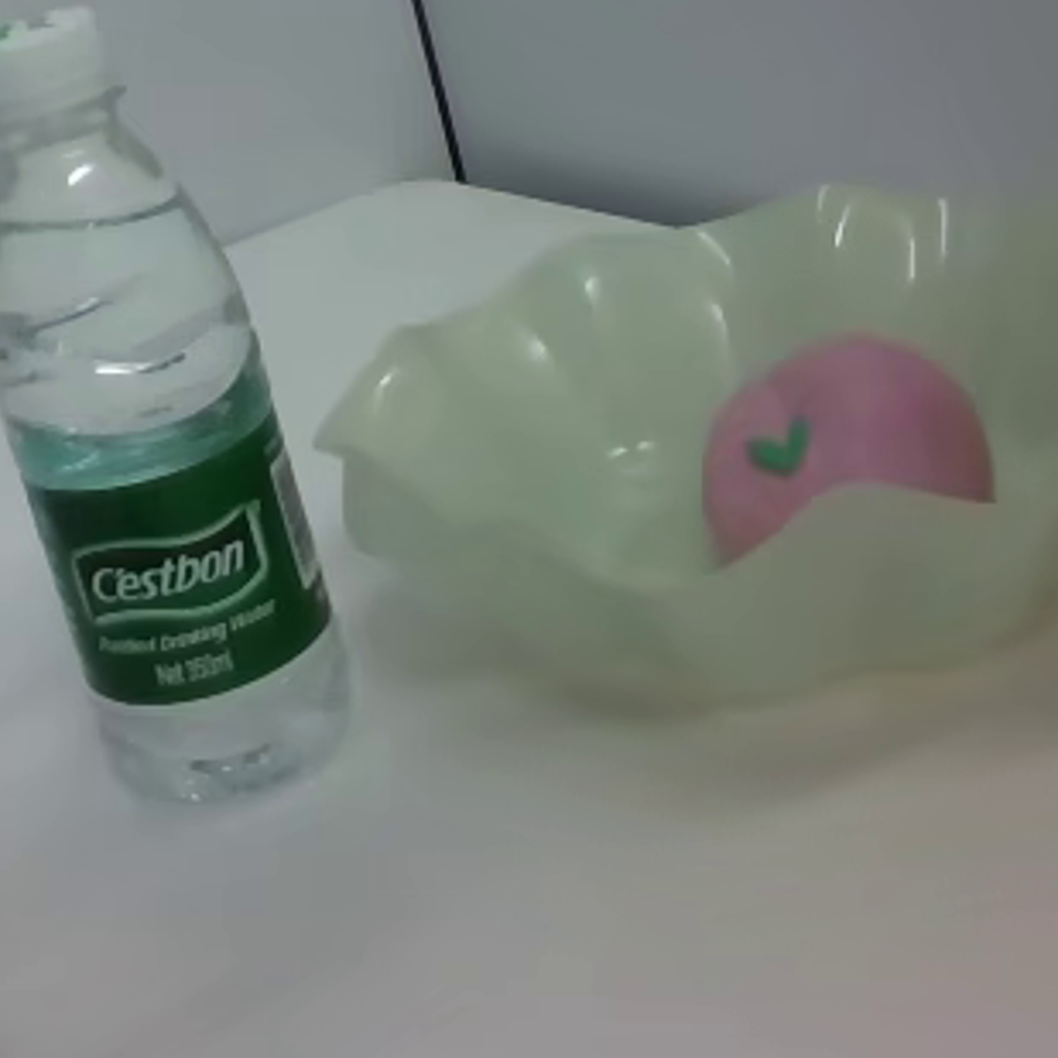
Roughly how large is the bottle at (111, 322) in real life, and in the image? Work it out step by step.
Physical span ~ 17.8 cm
Edges: (20, 25), (255, 788)
Span in pixels = sqrt((255 - 20)**2 + (788 - 25)**2) = 798 px
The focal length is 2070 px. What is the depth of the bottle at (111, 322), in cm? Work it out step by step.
Distance = focal length * physical span / span in pixels = 2070 * 17.8 / 798 = 46.2 cm
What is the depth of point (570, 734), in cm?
45.9
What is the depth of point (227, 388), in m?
0.45
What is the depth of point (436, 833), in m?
0.44
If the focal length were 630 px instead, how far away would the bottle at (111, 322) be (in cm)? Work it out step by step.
Distance = focal length * physical span / span in pixels = 630 * 17.8 / 798 = 14.1 cm
